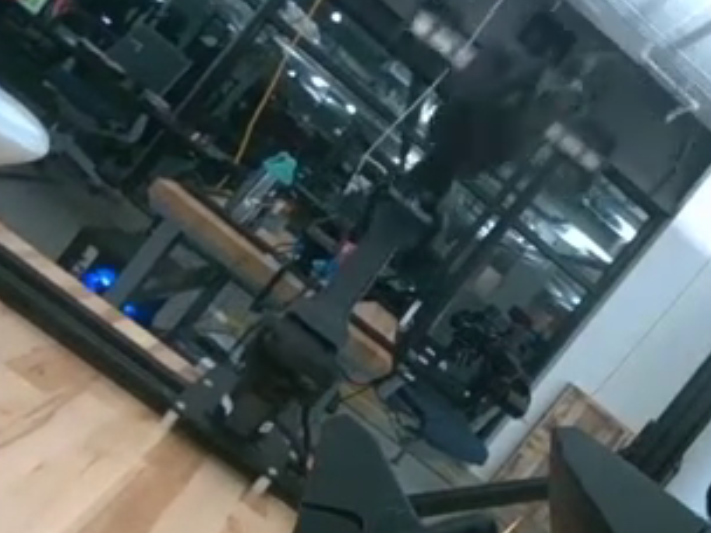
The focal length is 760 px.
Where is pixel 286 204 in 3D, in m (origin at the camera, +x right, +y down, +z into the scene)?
(-0.184, -0.173, 2.272)

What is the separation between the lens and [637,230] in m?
4.156

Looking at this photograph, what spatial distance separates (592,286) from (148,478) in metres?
3.819

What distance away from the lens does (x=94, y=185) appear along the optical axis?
4003 millimetres

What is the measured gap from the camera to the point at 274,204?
2.247m

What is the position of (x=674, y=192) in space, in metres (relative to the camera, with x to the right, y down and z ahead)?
(1.834, -0.432, 4.159)

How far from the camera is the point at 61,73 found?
4.063m

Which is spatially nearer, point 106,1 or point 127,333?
point 127,333

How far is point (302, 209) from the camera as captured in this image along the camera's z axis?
2334 mm

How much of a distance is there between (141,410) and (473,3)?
394.0 centimetres

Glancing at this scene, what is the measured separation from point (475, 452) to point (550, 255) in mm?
1354

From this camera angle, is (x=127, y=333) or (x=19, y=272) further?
(x=127, y=333)

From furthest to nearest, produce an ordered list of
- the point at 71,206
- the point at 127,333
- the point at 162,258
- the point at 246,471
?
the point at 71,206 → the point at 162,258 → the point at 127,333 → the point at 246,471

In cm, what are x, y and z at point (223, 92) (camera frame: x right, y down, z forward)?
(-63.8, -87.1, 409.5)

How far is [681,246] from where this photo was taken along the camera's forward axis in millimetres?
4061

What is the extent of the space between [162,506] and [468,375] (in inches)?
68.38

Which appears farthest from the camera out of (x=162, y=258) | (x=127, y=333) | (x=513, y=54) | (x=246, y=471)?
(x=162, y=258)

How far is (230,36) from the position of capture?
13.551ft

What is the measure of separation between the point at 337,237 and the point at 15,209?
213.6 centimetres

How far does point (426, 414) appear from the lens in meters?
3.360

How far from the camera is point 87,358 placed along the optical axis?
0.765 m

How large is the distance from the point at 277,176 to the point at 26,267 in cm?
139.5

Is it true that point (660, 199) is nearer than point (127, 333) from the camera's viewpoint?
No
